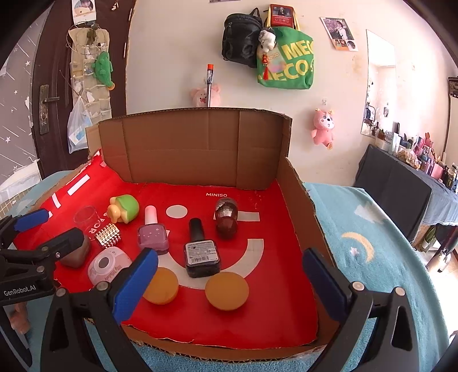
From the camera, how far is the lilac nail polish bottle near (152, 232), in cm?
18.0
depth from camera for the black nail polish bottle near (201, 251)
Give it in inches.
6.5
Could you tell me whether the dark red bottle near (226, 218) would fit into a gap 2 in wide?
Yep.
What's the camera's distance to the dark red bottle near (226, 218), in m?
0.207
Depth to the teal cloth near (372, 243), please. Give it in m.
0.200
